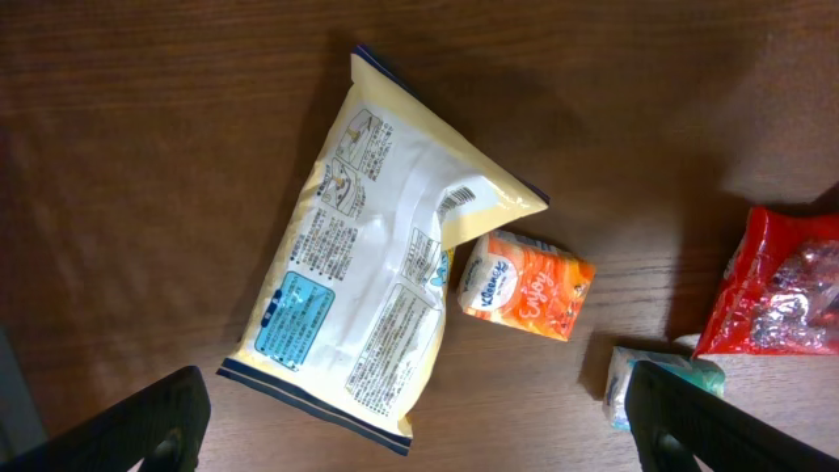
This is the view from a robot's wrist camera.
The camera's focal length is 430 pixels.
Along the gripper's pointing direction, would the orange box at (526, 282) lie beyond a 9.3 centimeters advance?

yes

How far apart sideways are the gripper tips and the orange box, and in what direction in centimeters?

The side offset from the fingertips to the orange box works out to 6.6 centimeters right.

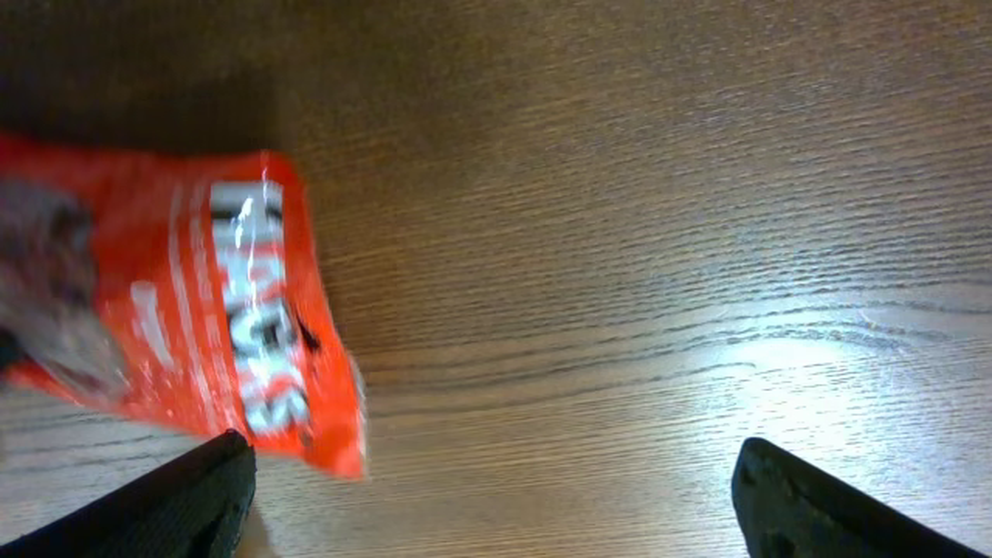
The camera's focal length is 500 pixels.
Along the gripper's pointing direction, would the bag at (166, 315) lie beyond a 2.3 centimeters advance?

yes

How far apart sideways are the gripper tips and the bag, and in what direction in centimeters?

The side offset from the fingertips to the bag works out to 9.6 centimeters left.

